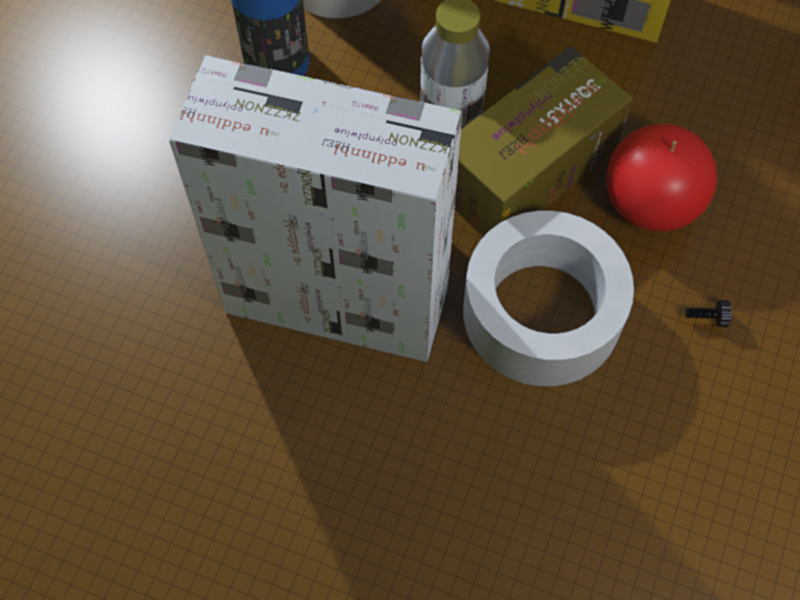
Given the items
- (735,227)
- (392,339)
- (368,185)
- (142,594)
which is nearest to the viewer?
(368,185)

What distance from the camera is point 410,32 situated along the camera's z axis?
0.92m

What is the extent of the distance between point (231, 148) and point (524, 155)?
10.00 inches

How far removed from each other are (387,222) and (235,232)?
0.11 meters

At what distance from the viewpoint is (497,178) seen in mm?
778

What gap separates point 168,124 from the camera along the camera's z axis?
879 mm

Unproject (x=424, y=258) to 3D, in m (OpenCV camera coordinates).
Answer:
(0.014, -0.024, 0.653)

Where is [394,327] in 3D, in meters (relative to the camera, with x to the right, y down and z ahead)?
(-0.004, 0.018, 0.752)

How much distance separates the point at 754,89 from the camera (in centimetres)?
89.3

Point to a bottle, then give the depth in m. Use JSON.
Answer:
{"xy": [455, 60], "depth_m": 0.785}

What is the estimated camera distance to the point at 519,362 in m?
0.76

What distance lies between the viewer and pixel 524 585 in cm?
72.4

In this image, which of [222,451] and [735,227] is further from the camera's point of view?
[735,227]

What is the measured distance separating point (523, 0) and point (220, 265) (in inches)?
14.22

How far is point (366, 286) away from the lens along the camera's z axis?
0.71 m

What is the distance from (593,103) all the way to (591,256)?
114mm

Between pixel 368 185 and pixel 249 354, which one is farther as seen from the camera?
pixel 249 354

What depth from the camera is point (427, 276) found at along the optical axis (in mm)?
673
